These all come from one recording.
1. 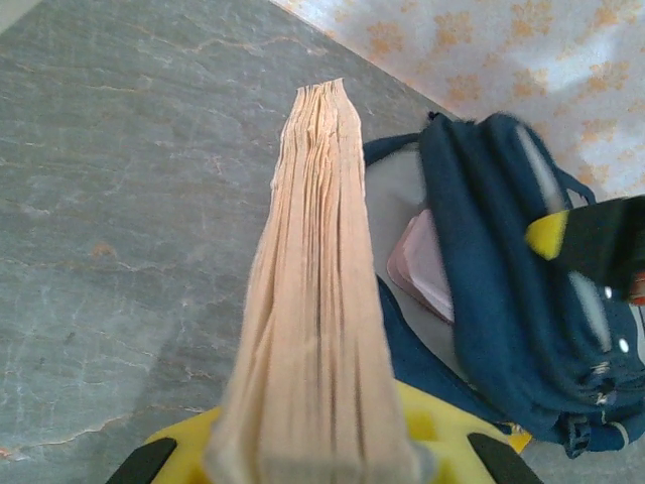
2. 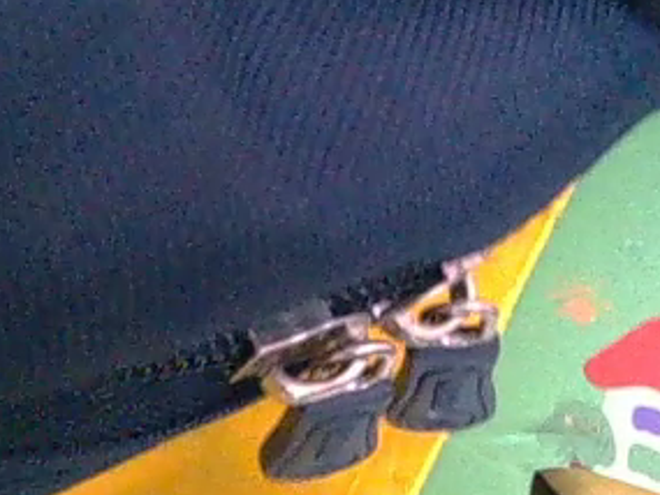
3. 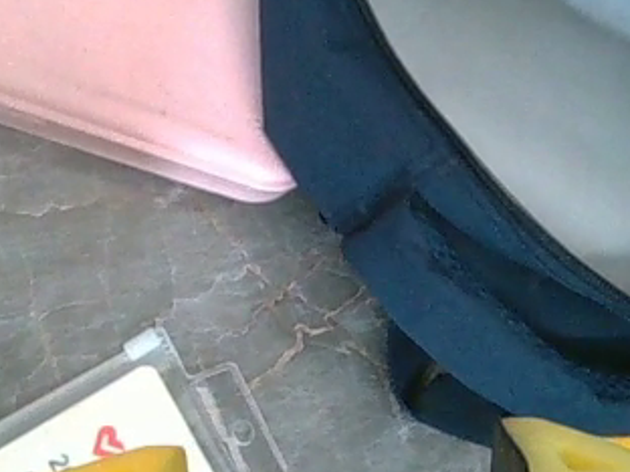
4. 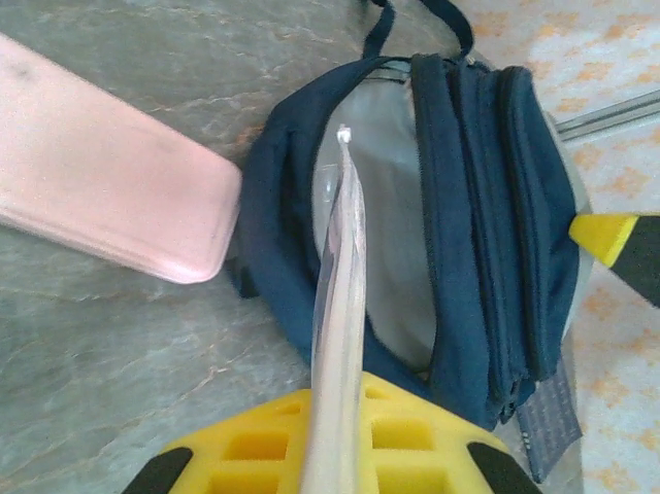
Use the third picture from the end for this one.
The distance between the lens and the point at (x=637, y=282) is 161mm.
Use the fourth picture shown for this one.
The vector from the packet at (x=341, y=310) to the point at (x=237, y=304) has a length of 238mm.
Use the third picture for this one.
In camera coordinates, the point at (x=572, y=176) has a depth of 250mm.
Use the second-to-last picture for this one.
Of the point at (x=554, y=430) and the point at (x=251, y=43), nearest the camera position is the point at (x=554, y=430).
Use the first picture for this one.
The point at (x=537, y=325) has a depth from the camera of 305mm.
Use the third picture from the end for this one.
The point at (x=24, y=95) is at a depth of 51mm.
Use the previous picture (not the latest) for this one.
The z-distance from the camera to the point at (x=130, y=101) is 247mm.
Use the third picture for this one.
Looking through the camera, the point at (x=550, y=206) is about 245mm away.
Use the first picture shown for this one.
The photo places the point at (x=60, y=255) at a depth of 310mm.
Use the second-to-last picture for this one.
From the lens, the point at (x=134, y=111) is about 247mm away.
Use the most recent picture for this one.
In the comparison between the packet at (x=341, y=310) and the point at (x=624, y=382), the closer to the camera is the packet at (x=341, y=310).
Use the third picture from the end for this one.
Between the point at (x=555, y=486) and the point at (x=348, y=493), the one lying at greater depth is the point at (x=348, y=493).
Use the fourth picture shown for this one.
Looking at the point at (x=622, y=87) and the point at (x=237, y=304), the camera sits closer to the point at (x=237, y=304).
